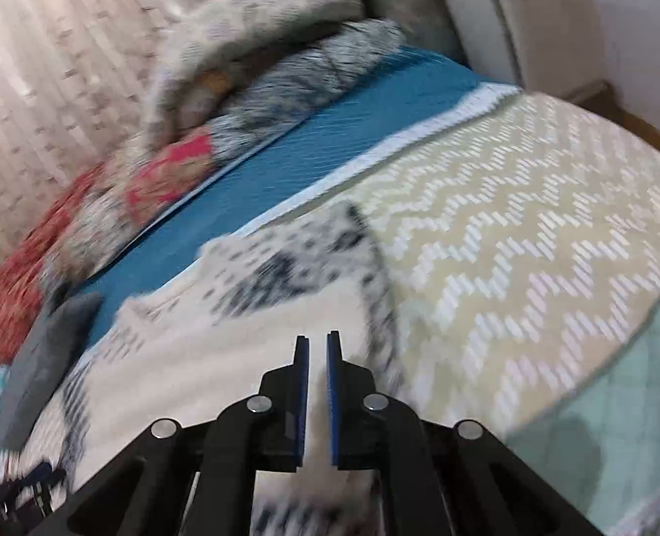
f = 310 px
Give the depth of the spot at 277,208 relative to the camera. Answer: Roughly 14.1in
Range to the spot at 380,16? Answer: Roughly 19.5in
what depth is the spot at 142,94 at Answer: Roughly 34.8in
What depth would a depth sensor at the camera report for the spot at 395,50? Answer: Roughly 19.2in
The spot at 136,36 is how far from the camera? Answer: Roughly 28.9in
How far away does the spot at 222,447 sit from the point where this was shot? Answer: Roughly 2.3in
